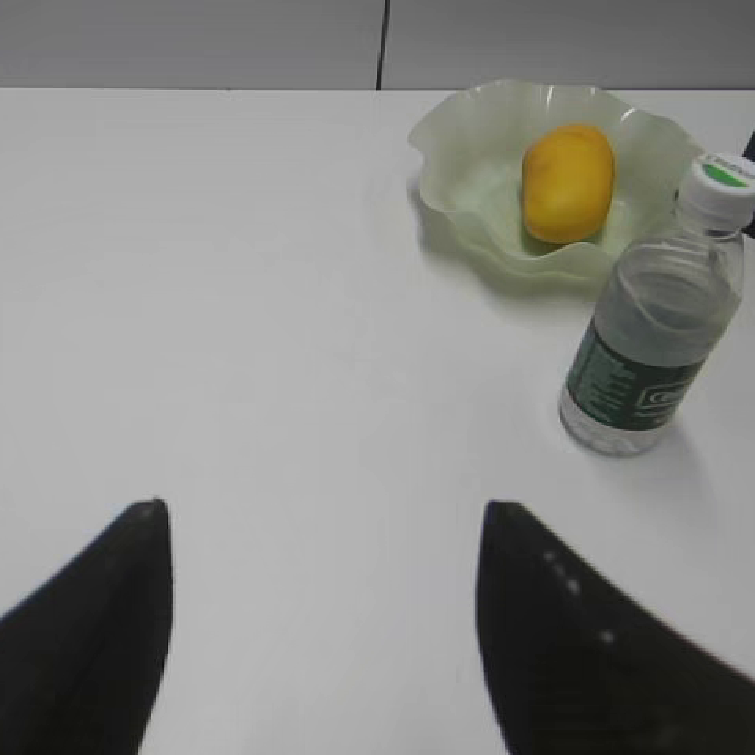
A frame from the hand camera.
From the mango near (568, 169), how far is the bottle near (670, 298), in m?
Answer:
0.207 meters
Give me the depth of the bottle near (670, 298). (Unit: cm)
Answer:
35.2 centimeters
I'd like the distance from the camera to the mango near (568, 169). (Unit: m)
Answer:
0.533 meters
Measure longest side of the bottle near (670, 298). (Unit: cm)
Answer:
16.7 centimeters
